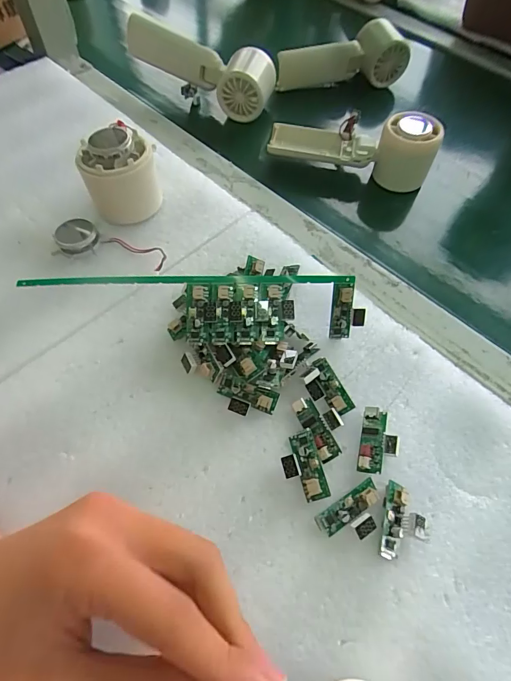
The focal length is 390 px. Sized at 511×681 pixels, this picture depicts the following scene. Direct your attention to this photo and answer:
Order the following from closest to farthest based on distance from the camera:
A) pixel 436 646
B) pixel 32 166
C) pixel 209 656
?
pixel 209 656 → pixel 436 646 → pixel 32 166

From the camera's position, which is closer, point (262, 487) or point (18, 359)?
point (262, 487)

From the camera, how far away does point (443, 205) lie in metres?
1.05

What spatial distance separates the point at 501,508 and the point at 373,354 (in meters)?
0.12

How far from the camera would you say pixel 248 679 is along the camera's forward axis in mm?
139

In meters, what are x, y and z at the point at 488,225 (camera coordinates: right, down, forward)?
(0.557, -0.274, 0.941)

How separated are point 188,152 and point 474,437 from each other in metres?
0.37

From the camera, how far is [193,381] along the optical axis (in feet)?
0.83

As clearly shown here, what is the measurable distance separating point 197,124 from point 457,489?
0.50 metres

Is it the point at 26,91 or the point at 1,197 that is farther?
the point at 26,91

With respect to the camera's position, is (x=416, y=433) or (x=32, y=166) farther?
(x=32, y=166)

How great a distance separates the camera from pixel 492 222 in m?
0.93

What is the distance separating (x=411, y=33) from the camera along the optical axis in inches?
23.55

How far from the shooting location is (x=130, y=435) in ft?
0.77

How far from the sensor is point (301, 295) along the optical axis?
28.9cm

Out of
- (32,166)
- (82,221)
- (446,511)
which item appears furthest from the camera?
(32,166)

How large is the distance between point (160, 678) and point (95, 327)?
0.20m

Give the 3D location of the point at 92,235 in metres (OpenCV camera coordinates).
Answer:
(-0.124, -0.080, 0.301)

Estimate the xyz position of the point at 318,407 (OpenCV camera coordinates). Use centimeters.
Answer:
(3.8, 4.1, 24.1)

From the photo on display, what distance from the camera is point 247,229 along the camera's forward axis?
0.31m

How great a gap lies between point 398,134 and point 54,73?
1.213 ft

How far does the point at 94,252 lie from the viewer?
11.79 inches

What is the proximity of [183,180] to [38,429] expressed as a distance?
0.763 ft
